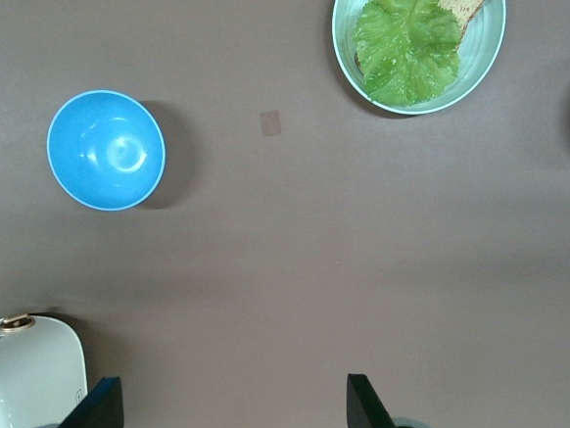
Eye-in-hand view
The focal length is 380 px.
Does the toaster appear to the right of the jaws? -> No
Is the end effector offset to the right relative to the blue bowl located at (x=106, y=151)? -> Yes
Which direction on screen, down or up, brings the blue bowl located at (x=106, y=151) to the toaster? -> down
